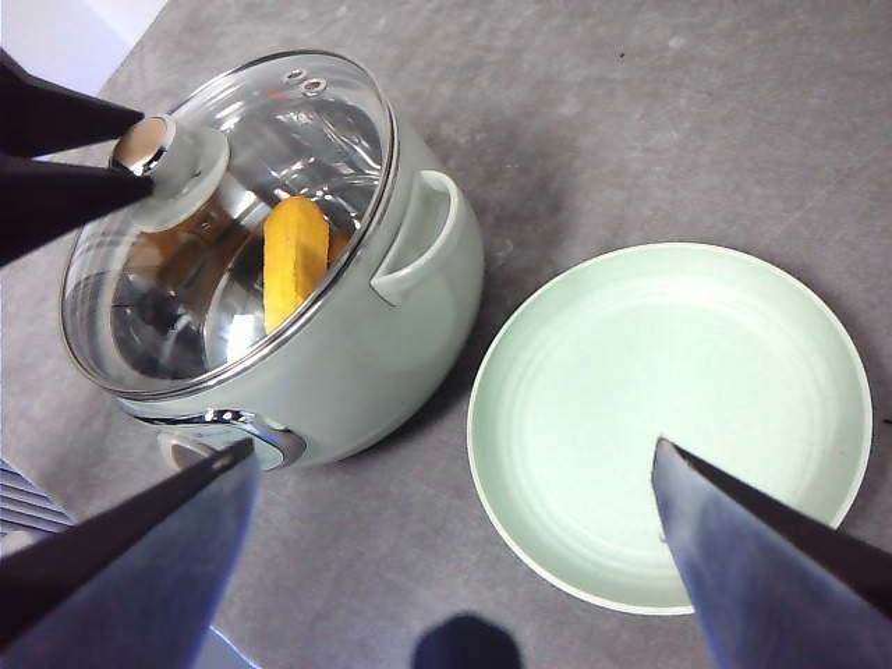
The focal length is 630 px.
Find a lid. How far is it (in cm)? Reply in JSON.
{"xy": [162, 293], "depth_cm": 44.8}
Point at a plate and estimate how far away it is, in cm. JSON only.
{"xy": [694, 344], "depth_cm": 35.4}
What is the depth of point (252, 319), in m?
0.475
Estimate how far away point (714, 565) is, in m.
0.102
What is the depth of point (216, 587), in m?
0.108
